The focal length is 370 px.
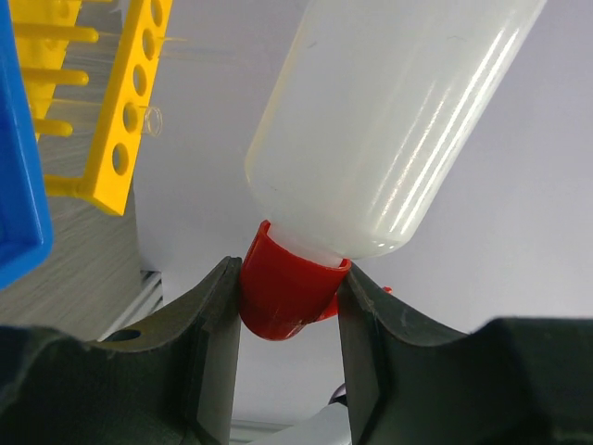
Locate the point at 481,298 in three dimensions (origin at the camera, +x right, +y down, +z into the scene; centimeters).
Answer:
(28.6, 11.6, 56.2)

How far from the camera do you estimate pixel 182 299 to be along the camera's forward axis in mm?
101

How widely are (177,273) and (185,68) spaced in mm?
287

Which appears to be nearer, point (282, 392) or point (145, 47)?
point (145, 47)

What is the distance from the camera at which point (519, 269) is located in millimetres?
540

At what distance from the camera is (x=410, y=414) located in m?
0.061

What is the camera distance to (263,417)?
0.674m

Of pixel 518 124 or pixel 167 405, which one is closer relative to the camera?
pixel 167 405

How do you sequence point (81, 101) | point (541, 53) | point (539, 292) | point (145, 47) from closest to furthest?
1. point (145, 47)
2. point (81, 101)
3. point (541, 53)
4. point (539, 292)

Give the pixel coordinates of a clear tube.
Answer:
(152,120)

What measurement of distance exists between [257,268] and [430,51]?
0.248 feet

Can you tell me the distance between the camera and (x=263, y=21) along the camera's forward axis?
425 millimetres

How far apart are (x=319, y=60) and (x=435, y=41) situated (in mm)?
27

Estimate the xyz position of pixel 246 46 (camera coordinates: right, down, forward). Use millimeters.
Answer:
(-62, -213, 434)

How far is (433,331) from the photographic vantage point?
7.7 cm

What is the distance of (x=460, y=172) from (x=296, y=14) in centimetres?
29.2

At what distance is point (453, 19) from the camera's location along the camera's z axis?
0.081 meters

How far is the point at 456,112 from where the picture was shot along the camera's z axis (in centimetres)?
8.9

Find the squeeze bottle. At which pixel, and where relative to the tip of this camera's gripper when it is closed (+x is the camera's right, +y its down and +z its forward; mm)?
(398,120), offset (28, -43, -62)
